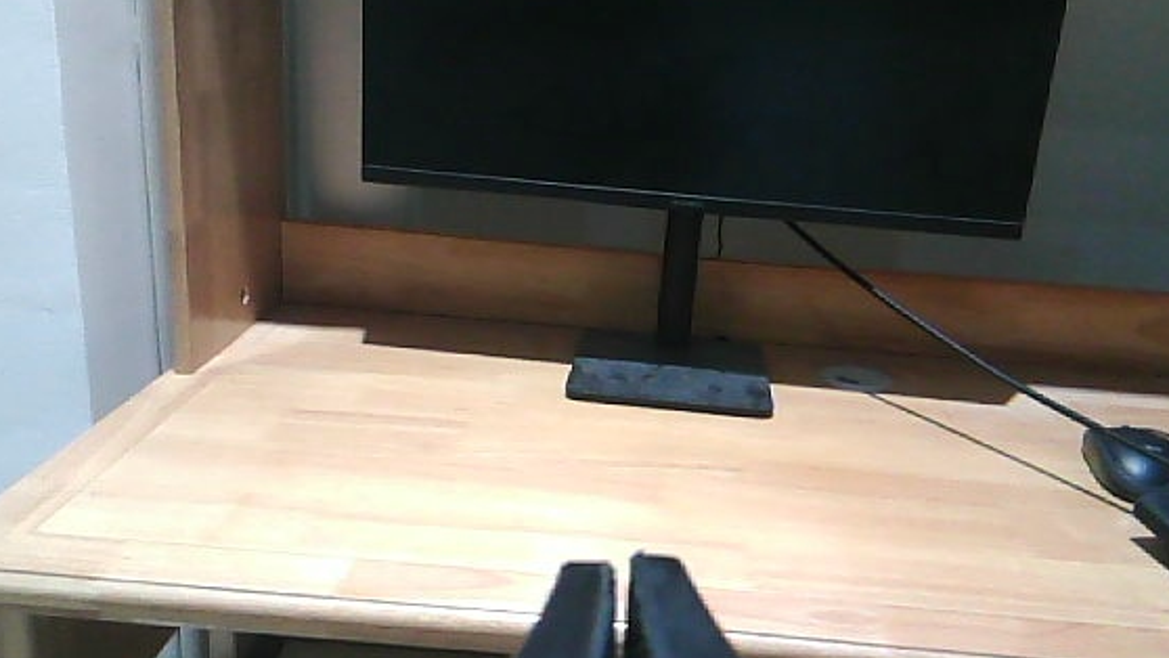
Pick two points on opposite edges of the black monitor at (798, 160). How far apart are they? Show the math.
Real size ≈ 54.6 cm
Endpoints: (363, 160), (1035, 160)
Apparent size = 1035 − 363 = 672 px
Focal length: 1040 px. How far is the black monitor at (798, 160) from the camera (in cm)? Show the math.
Distance from the camera = focal length × real size / apparent size = 1040 × 54.6 / 672 = 84.5 cm
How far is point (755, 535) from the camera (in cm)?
65.6
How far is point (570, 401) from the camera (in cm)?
84.6
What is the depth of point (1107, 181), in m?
1.043
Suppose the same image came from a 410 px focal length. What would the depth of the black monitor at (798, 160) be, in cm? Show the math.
Distance from the camera = focal length × real size / apparent size = 410 × 54.6 / 672 = 33.3 cm
